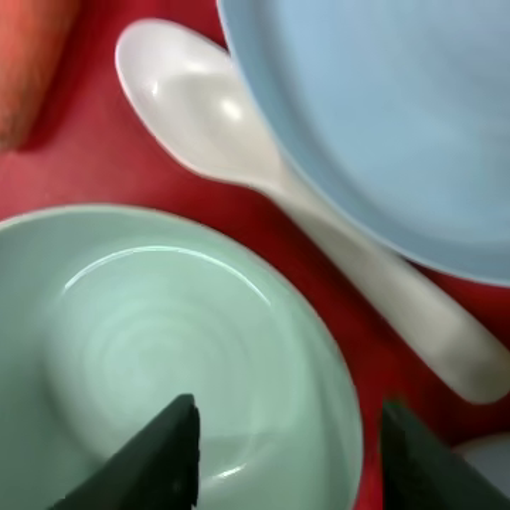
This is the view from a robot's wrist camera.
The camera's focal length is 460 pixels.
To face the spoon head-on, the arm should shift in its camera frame up.
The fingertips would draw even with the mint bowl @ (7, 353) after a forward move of 3.4 centimetres.
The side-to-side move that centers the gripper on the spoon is 0.5 centimetres right.
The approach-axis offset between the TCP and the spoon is 5.7 centimetres.
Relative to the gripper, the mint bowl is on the left.
